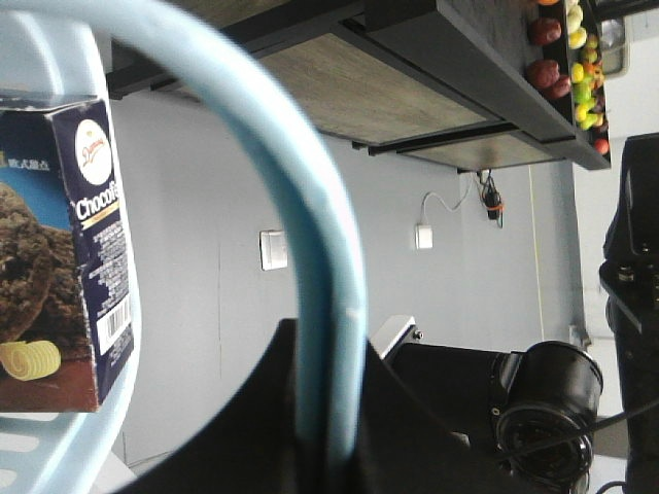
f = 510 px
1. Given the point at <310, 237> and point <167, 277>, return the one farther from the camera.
Point <167, 277>.
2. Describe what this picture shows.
A tilted indoor view shows a cookie box inside a pale blue plastic container, with black robotic equipment, a grey wall, and a dark shelf unit holding colorful fruit-like items.
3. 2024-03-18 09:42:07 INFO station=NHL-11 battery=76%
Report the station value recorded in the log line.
The station value is NHL-11.
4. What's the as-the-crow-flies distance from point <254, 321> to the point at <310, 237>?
Roughly 1.412 m.
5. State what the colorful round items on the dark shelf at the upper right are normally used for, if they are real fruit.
Fruit is normally eaten as food.
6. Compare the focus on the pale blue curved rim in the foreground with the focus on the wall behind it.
The pale blue rim is blurry up close, while the wall behind it looks sharper.
